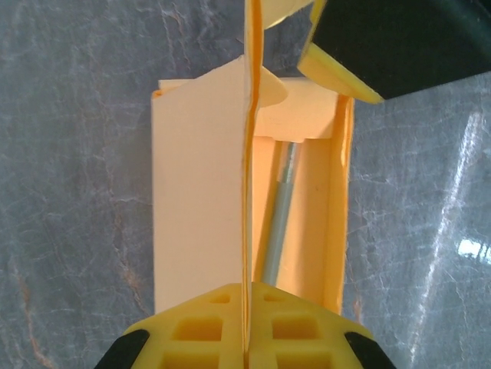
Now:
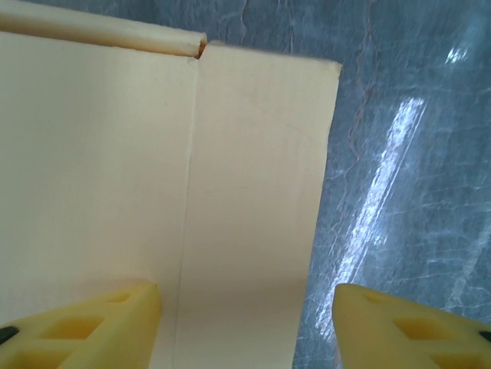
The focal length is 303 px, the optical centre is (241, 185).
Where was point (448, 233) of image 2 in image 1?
[430, 225]
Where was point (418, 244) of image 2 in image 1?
[407, 235]
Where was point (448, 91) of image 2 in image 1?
[409, 127]
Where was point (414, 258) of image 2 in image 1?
[406, 246]
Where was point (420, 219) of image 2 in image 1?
[405, 217]
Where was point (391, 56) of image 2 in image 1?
[362, 111]
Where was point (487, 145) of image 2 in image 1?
[448, 159]
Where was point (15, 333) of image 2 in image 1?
on the gripper
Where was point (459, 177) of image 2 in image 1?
[430, 184]
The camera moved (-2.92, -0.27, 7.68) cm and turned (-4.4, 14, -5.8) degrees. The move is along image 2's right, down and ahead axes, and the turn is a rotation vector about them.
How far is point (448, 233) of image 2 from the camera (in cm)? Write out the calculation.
Match in image 1: (430, 225)
Lens distortion: small
Without the rotation = (430, 225) rotated by (4.4, -14, 5.8) degrees = (335, 212)
Parallax in x = 335 - 448 = -113 px
Pixels from centre = 335 - 241 = 94 px
Depth = (focal length * move right - pixels from centre * move ahead) / parallax = (303 * (-2.92) - 94 * 7.68) / (-113) = (-884.76 - 721.92) / (-113) = -1606.68 / (-113) = 14.2 cm
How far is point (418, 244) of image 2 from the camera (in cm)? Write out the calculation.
Match in image 1: (407, 235)
Lens distortion: small
Without the rotation = (407, 235) rotated by (4.4, -14, 5.8) degrees = (315, 219)
Parallax in x = 315 - 418 = -103 px
Pixels from centre = 315 - 241 = 74 px
Depth = (focal length * move right - pixels from centre * move ahead) / parallax = (303 * (-2.92) - 74 * 7.68) / (-103) = (-884.76 - 568.32) / (-103) = -1453.08 / (-103) = 14.1 cm
